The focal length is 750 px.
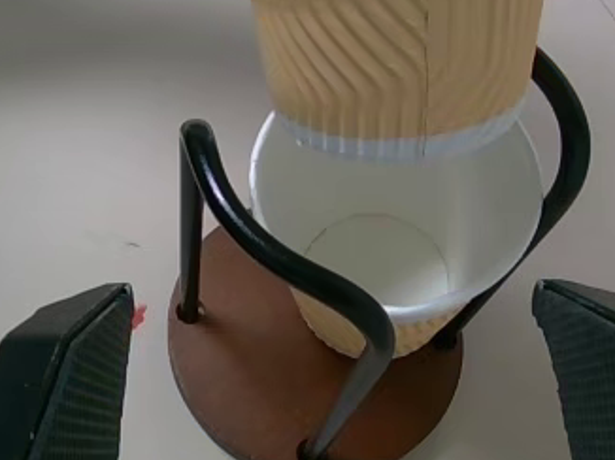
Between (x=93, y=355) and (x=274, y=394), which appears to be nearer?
(x=93, y=355)

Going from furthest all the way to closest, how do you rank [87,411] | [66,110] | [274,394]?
[66,110] → [274,394] → [87,411]

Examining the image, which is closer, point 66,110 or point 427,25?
point 427,25

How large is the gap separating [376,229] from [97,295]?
0.646ft

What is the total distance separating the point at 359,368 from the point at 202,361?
0.322ft

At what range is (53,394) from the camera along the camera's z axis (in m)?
0.070

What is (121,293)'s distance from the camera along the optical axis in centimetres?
10.1

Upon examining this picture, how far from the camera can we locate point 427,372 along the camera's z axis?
26.4 centimetres

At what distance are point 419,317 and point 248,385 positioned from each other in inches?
3.64

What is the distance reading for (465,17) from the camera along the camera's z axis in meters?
0.129

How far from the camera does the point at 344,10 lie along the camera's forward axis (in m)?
0.128

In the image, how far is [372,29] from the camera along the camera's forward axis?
0.130 meters

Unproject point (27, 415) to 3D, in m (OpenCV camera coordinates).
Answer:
(-0.026, 0.017, 0.066)

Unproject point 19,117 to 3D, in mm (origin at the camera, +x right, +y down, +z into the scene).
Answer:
(-118, -46, 298)

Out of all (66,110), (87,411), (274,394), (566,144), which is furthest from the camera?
(66,110)

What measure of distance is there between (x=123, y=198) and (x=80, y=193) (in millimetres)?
17

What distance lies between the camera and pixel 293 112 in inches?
6.13

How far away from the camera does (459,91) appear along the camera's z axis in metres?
0.141

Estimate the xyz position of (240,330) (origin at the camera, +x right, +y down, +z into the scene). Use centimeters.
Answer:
(-2.4, 3.6, 26.2)

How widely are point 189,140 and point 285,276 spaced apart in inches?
1.59

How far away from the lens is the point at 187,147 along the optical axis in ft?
0.555

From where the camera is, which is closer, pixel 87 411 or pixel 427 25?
pixel 87 411
